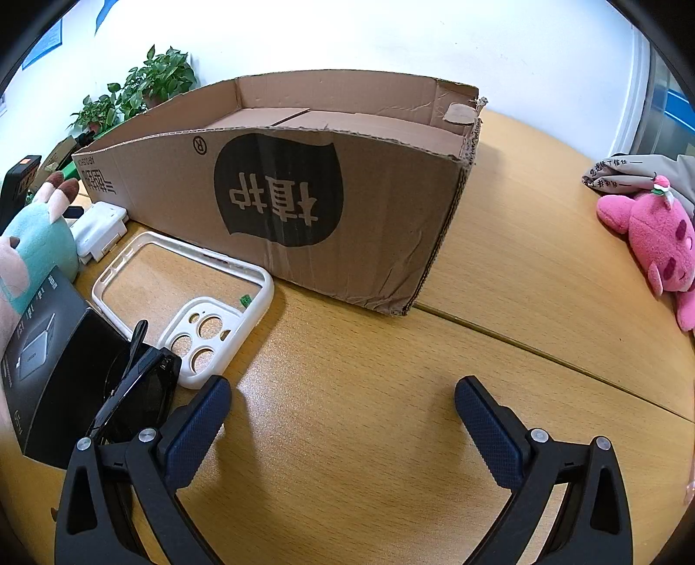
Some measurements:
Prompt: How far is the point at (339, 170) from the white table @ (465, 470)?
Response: I can't spot any white table.

